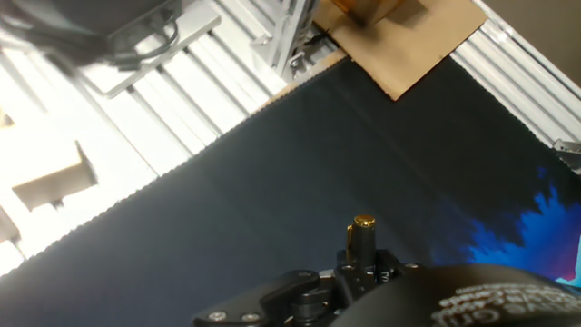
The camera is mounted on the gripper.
Estimate depth: the spot at pixel [400, 200]. (Unit: mm) Roughly is fine.
518
What's the depth of the spot at pixel [400, 242] in this frame? (Unit: mm) Roughly is fine.
491
how far is the spot at pixel [145, 166] from the spot at pixel [386, 216] in real life
(Unit: mm) Roughly is fine.
287
What's the distance to the spot at pixel [279, 137] from the camera position? (Unit: mm) Roughly is fine.
512
Checking: how far is the spot at pixel [386, 216] from my camera right now? (Unit: mm) Roughly is fine.
502
Compute the depth of the spot at pixel [145, 166] in camera coordinates. (Unit: mm) Roughly is fine.
454
Range to the spot at pixel [107, 34]? (Unit: mm) Roughly is fine.
457
Say whether the spot at pixel [230, 191] is located less than 220 mm from the camera that shot this.
No.
